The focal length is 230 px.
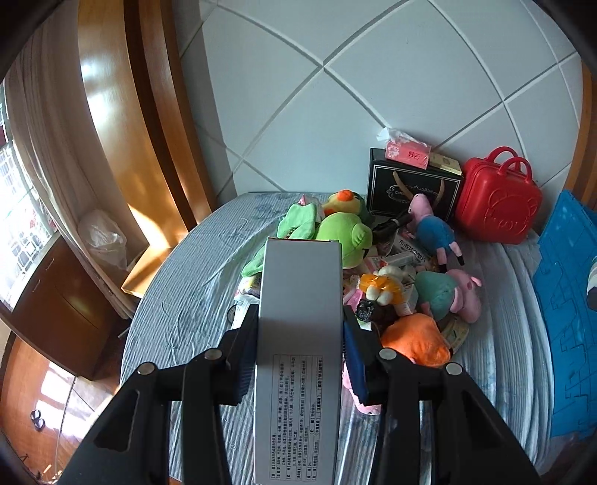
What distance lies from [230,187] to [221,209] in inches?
4.95

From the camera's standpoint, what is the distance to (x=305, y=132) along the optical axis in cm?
64.8

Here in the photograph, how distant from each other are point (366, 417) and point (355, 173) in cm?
69.1

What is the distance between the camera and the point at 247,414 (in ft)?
1.070

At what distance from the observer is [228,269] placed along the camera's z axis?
0.568 m

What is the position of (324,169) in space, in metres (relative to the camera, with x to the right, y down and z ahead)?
(0.087, -0.281, 0.732)

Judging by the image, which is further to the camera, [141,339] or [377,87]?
[377,87]

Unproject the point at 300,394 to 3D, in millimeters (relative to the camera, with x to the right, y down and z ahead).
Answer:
(1, 65, 91)

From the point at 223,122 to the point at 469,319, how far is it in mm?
899

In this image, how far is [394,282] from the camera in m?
0.367

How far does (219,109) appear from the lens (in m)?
0.620

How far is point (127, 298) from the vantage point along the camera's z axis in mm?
1163

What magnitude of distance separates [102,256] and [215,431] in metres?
1.380

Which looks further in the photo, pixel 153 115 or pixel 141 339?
pixel 153 115

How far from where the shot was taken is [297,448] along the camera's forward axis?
8.0cm

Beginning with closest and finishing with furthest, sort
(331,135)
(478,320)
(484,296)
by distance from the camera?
(478,320), (484,296), (331,135)

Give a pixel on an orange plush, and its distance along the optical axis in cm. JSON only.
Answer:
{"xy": [416, 338], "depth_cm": 31.4}

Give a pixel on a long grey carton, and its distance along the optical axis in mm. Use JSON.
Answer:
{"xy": [300, 336], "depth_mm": 101}

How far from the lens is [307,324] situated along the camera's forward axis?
103mm

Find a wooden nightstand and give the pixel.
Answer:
(63, 310)
